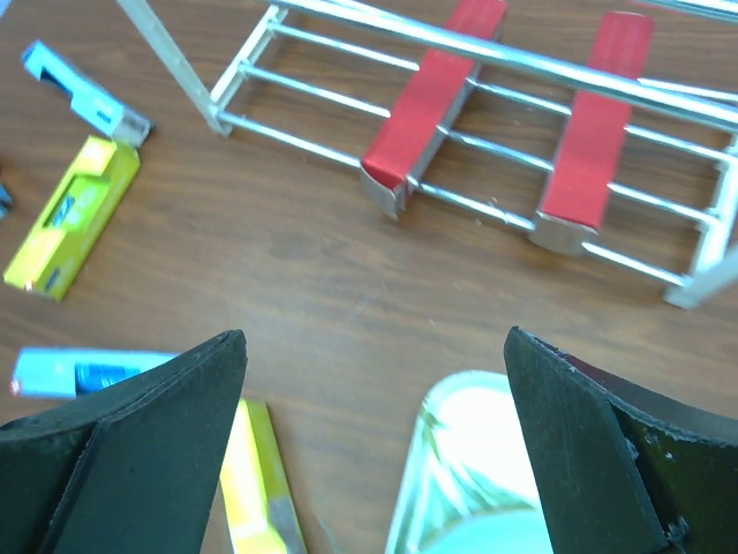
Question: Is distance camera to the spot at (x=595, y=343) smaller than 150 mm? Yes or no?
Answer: no

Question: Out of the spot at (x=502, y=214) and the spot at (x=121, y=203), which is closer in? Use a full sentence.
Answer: Of the spot at (x=502, y=214) and the spot at (x=121, y=203), the one in front from the camera's view is the spot at (x=502, y=214).

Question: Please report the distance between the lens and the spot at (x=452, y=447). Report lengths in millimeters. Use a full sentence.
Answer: The z-distance from the camera to the spot at (x=452, y=447) is 340 mm.

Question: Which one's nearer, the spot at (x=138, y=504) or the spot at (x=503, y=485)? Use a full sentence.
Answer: Between the spot at (x=138, y=504) and the spot at (x=503, y=485), the one that comes first in depth is the spot at (x=138, y=504).

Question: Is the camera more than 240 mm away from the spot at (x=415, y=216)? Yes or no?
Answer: yes

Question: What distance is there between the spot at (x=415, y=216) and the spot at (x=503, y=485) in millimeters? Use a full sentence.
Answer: From the spot at (x=415, y=216) to the spot at (x=503, y=485) it is 229 mm.

